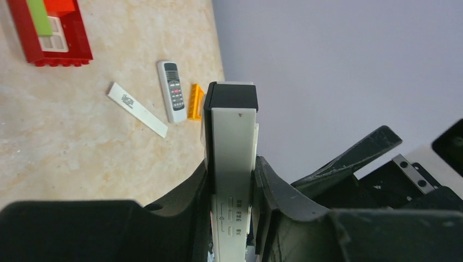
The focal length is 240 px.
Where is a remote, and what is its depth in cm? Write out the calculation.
Location: (167, 69)
Endpoints: (166, 61), (178, 122)
Apparent size = √((178 − 166)² + (122 − 61)²) = 62 px
Real size ≈ 13.2 cm
Distance = focal length × real size ÷ apparent size = 240 × 13.2 ÷ 62 = 51.1 cm
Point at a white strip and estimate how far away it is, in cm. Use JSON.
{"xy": [118, 95], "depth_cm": 39.2}
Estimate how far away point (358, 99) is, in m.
0.729
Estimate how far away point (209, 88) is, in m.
0.106
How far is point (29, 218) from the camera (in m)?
0.033
